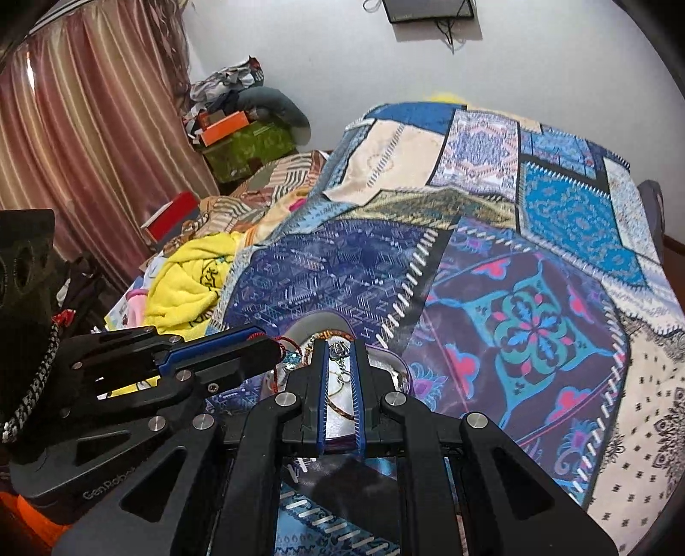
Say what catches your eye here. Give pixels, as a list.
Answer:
- small silver earring [339,351]

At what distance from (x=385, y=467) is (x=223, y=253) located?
1.476ft

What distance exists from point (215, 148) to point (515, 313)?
1679 millimetres

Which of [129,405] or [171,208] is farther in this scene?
[171,208]

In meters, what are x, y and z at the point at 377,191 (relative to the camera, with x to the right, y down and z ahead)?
(0.077, -0.162, 0.446)

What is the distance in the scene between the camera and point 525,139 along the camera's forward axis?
0.40 metres

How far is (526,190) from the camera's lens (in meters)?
0.37

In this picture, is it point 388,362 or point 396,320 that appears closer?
point 388,362

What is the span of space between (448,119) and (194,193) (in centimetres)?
163.6

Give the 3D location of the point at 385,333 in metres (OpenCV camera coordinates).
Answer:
(0.039, 0.039, 0.202)

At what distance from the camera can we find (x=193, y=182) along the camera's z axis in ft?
5.04

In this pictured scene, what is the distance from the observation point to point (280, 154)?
5.004ft

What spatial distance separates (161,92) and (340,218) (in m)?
1.90

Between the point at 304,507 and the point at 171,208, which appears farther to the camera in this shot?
the point at 171,208

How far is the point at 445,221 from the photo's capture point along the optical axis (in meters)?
0.25

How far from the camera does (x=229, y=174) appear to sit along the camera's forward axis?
1.51 m

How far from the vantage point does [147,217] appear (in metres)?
1.40

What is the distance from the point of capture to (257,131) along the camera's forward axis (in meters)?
1.33
